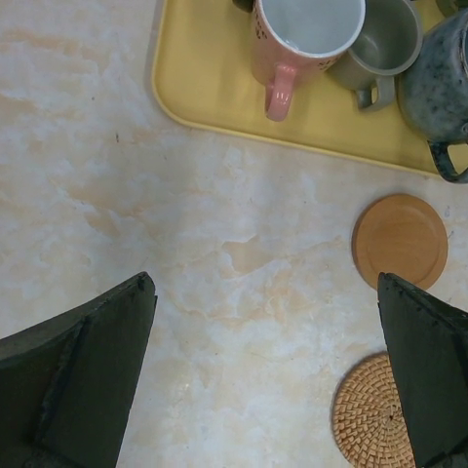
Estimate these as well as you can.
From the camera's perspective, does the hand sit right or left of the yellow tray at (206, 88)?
right

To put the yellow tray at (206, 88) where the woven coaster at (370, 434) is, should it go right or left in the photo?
right

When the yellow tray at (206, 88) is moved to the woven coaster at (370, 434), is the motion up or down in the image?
down

